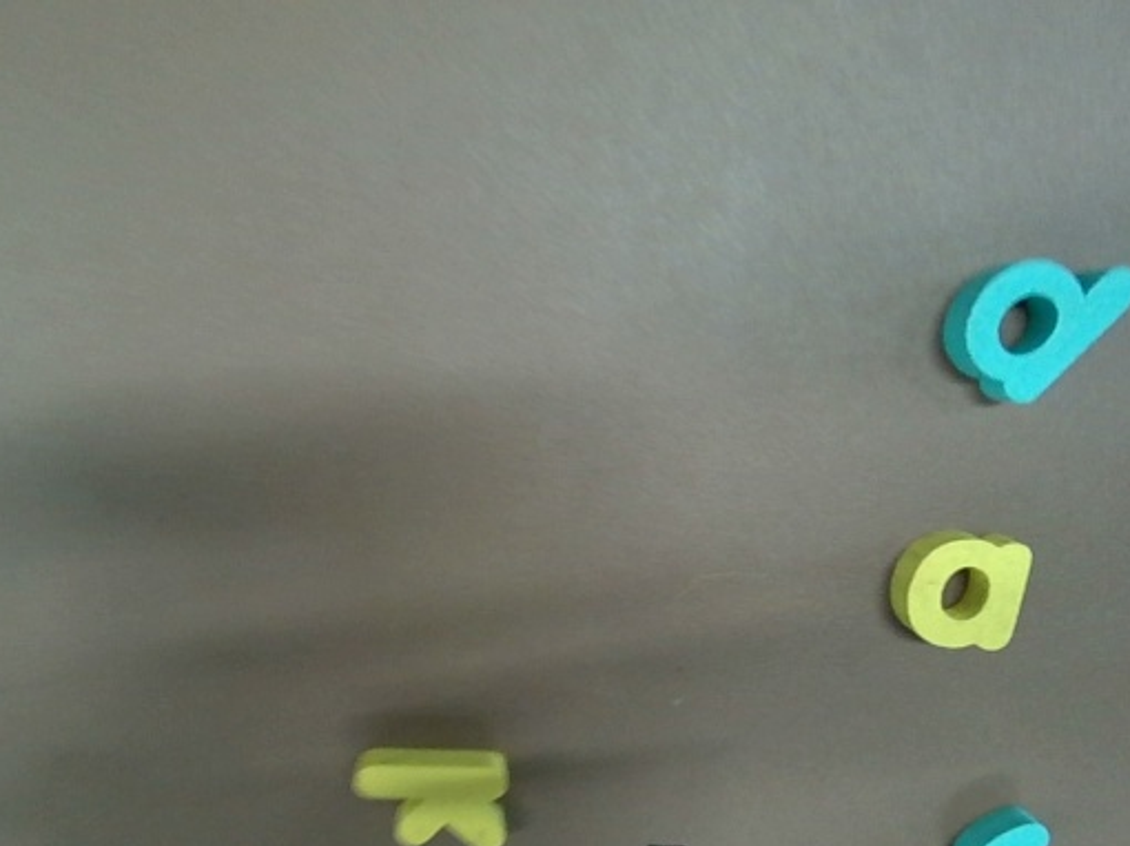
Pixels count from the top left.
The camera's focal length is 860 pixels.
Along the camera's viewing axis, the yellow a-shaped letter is 7.4 inches out.
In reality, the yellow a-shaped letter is 1.1 inches wide.
